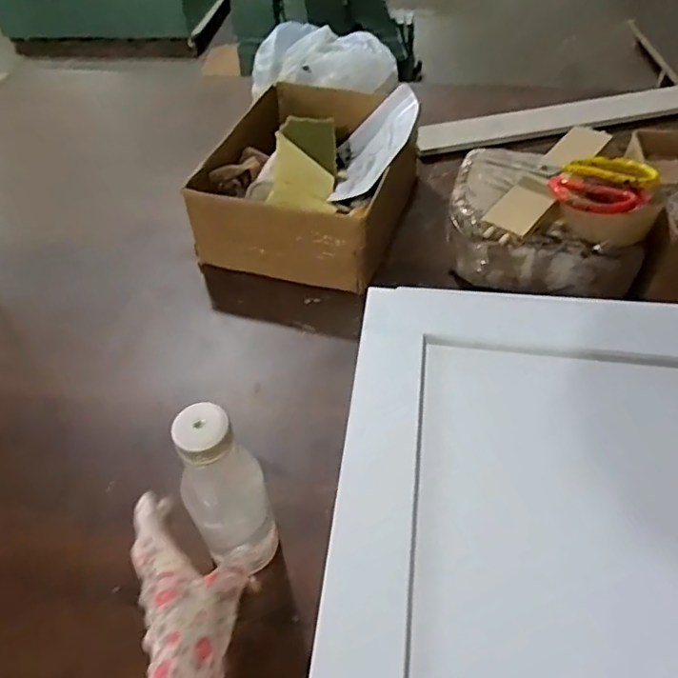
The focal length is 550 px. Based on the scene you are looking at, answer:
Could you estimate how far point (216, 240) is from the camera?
0.721m

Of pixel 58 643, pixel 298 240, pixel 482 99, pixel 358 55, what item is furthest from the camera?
pixel 482 99

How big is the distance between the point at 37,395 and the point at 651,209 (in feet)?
2.373

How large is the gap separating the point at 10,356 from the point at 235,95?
25.96 inches

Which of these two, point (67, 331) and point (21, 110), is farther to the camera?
point (21, 110)

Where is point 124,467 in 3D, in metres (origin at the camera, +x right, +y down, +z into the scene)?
(-0.224, 0.133, 0.576)

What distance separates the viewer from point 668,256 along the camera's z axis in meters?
0.631

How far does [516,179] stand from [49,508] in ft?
2.142

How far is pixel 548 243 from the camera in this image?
25.81 inches

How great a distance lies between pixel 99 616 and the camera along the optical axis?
0.483 m

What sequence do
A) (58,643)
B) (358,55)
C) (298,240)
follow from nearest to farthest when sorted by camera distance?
1. (58,643)
2. (298,240)
3. (358,55)

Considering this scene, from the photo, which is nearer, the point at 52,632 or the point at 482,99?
the point at 52,632

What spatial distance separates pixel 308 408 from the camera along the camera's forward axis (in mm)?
608

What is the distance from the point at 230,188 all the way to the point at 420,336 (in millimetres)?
436

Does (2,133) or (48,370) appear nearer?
(48,370)

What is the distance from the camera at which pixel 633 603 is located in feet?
0.995

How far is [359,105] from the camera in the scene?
2.778 feet

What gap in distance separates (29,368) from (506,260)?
0.584m

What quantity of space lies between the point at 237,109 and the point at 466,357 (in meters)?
0.786

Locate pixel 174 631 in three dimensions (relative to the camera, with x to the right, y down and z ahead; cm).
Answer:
(-10.6, 18.9, 35.8)

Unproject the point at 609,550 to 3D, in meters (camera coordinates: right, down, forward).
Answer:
(0.157, 0.123, 0.320)

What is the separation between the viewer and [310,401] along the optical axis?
2.011 feet

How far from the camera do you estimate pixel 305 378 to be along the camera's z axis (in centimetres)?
62.7
